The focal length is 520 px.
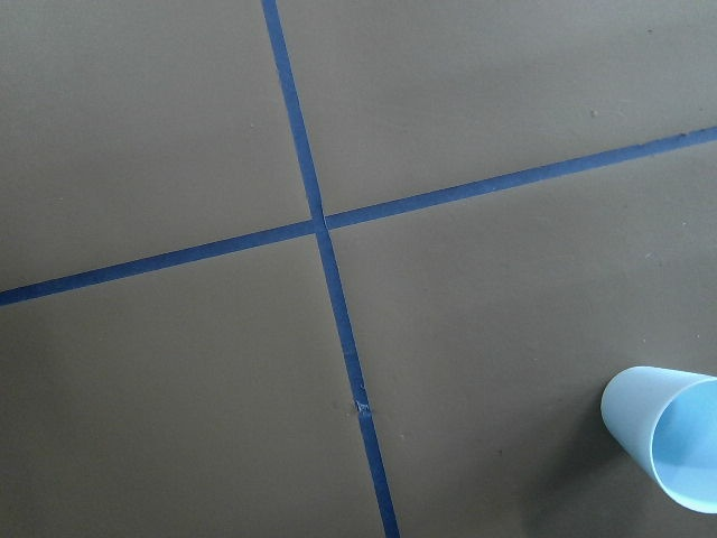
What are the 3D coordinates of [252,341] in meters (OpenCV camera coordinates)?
(-0.075, 0.049, 0.367)

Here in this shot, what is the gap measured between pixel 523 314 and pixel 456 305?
0.048 m

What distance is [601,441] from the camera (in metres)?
0.370

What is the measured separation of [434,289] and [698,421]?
20.5 cm

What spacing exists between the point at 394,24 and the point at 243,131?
0.130 metres

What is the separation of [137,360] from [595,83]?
0.377 metres

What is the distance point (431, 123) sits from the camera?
0.367 m

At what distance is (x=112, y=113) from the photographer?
0.365 meters

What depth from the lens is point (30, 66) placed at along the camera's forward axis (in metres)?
0.364

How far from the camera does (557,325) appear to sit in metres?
0.369

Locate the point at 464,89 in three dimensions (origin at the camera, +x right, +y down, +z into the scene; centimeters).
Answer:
(7.4, -12.9, 36.7)

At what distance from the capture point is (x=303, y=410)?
36.8 cm

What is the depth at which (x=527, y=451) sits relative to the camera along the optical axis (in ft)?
1.211

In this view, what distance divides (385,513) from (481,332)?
0.145 m

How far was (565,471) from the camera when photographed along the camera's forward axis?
37.0cm

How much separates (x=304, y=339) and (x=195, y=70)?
20.4 centimetres

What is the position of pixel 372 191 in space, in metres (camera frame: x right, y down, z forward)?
(0.009, -0.057, 0.367)

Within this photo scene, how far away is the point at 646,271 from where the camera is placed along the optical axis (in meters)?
0.369
